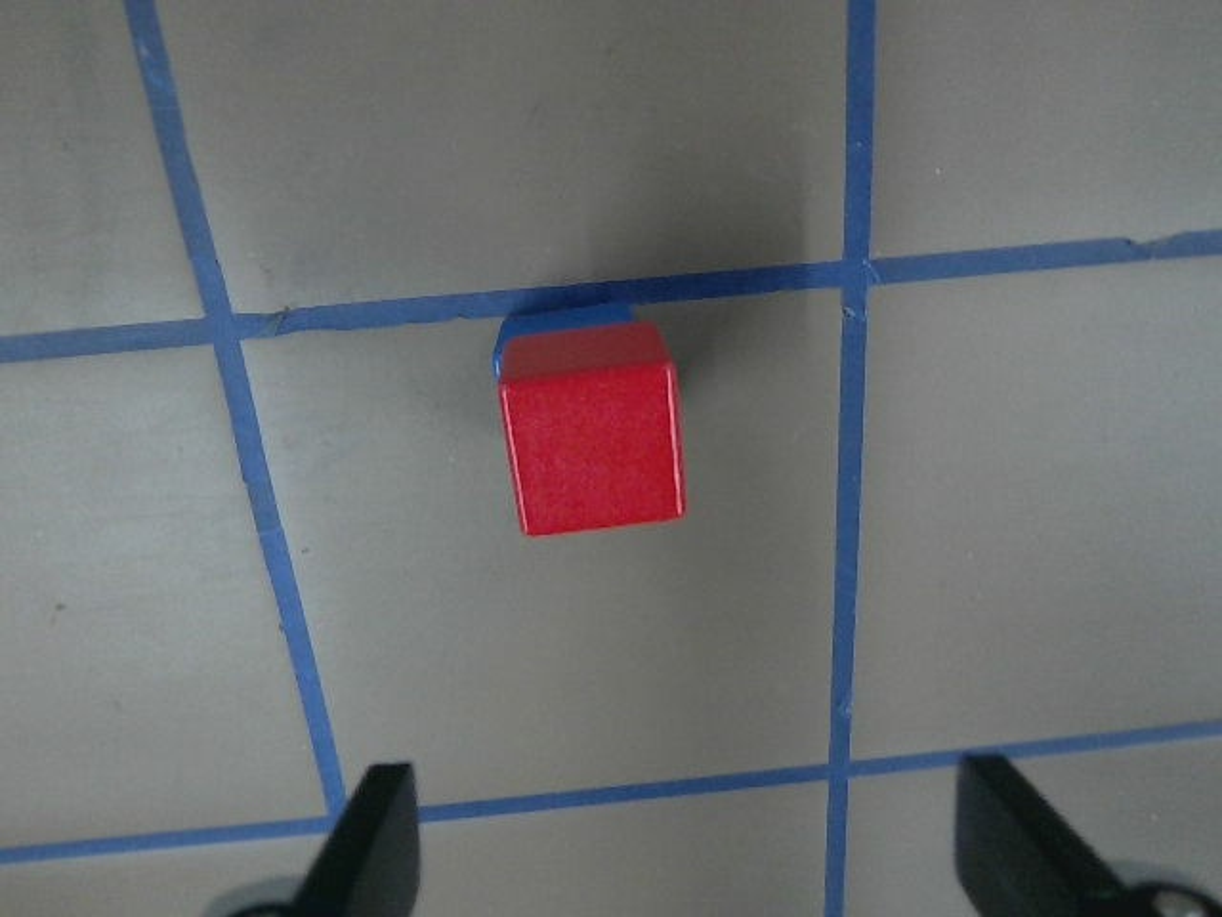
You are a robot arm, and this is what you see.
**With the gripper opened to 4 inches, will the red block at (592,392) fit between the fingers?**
yes

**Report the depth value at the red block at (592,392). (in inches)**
about 9.7 inches

